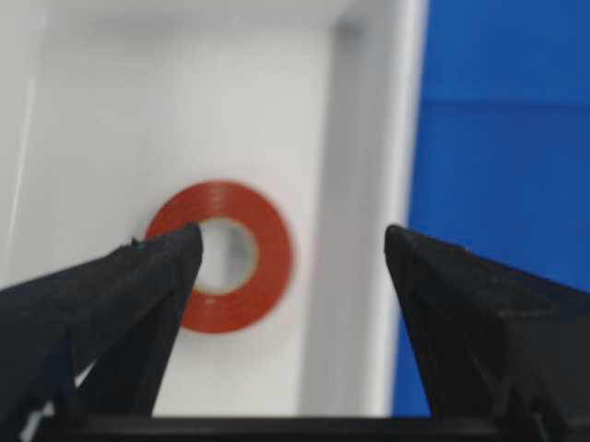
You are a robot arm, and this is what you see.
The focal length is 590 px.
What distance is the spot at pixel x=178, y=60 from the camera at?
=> I'd estimate 12.3 inches.
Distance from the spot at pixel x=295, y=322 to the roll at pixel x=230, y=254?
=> Roughly 1.8 inches in a straight line.
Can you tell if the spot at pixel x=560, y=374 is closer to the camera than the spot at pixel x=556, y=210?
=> yes
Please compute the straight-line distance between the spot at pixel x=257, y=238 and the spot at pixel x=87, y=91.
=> Estimated: 5.0 inches.
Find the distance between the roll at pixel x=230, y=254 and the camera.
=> The depth is 11.6 inches.
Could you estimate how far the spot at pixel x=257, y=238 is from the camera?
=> Around 11.1 inches.
